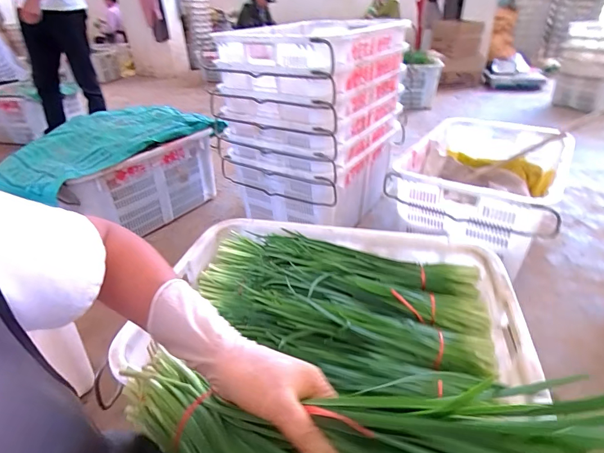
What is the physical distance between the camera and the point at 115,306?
396 millimetres

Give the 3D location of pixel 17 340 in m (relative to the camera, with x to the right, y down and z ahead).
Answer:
(-0.202, 0.081, 0.259)

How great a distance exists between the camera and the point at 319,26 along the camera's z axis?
1.346 metres

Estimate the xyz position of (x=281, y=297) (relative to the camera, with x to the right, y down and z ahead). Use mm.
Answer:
(-39, 134, 685)

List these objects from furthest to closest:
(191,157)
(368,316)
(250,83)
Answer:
(191,157)
(250,83)
(368,316)

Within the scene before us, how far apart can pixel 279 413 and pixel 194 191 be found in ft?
4.361

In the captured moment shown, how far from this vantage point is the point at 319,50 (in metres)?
0.874

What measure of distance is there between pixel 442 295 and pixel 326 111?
54.6cm

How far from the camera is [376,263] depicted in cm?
80.1

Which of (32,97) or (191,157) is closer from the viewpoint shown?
(191,157)

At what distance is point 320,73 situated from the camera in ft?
2.931

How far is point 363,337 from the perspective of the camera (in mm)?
658

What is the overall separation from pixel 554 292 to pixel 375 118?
31.33 inches

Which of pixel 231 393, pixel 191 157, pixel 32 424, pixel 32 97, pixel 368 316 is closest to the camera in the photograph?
pixel 32 424

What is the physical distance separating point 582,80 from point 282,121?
2245mm

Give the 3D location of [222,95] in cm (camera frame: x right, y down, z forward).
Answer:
(-24.7, -41.2, 110.7)

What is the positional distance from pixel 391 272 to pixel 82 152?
106.0cm

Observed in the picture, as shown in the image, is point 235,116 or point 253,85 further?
point 235,116

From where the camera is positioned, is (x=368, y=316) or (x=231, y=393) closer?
(x=231, y=393)

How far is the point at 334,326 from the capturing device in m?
0.653

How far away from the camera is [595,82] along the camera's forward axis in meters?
2.133

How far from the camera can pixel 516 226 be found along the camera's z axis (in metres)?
0.959

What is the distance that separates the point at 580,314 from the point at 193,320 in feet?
3.854
